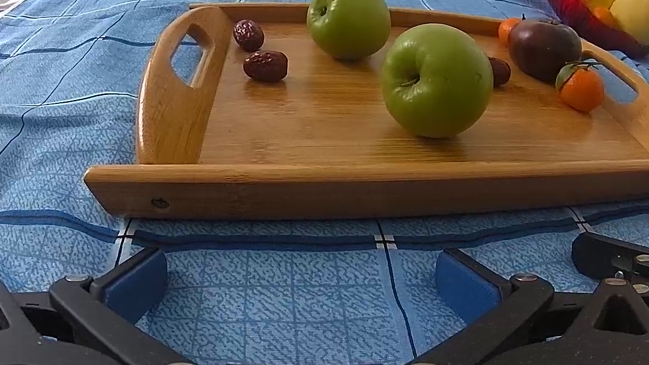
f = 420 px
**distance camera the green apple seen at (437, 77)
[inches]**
7.4 inches

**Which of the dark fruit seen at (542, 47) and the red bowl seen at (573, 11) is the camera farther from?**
The red bowl

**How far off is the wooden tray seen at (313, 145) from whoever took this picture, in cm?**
21.2 centimetres

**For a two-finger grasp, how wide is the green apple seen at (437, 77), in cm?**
5.8 centimetres

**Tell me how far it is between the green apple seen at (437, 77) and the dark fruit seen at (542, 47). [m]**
0.162 metres

